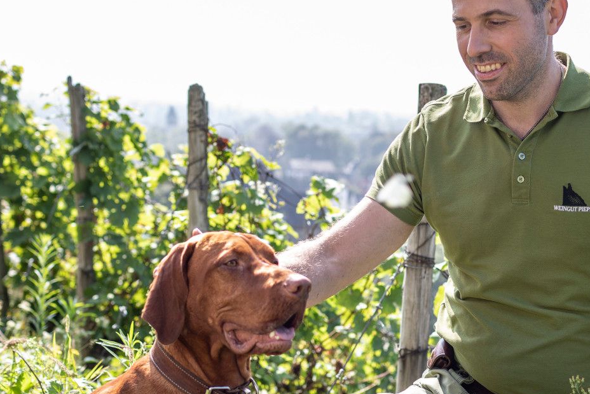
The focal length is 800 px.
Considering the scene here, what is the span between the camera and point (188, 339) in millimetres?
2321

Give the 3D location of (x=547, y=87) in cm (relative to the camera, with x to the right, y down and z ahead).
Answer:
(90, -39, 286)

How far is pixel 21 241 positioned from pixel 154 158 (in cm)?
139

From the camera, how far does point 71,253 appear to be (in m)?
6.79

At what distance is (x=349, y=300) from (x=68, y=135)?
10.2ft

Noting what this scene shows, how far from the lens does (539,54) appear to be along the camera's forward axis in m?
2.80

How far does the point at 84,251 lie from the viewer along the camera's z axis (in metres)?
5.89

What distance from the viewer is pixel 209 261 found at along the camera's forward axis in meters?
2.31

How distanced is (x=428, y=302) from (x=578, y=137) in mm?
1147

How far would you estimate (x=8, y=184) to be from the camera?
267 inches

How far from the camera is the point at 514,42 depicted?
277cm

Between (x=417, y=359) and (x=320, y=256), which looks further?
(x=417, y=359)

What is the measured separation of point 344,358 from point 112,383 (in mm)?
3049

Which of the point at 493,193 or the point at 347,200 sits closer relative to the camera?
the point at 493,193

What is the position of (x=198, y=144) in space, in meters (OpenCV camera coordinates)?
(-0.57, -0.31, 4.72)

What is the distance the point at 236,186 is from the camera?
5.27 m

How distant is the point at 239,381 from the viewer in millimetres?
2344

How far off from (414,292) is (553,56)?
47.8 inches

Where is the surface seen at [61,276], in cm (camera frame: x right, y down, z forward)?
(-190, 65, 651)

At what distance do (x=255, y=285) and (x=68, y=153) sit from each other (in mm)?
4491

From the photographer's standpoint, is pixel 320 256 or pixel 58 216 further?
pixel 58 216

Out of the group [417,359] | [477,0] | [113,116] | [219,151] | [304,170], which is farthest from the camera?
[304,170]

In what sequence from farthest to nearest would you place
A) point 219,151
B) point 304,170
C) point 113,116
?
point 304,170
point 113,116
point 219,151
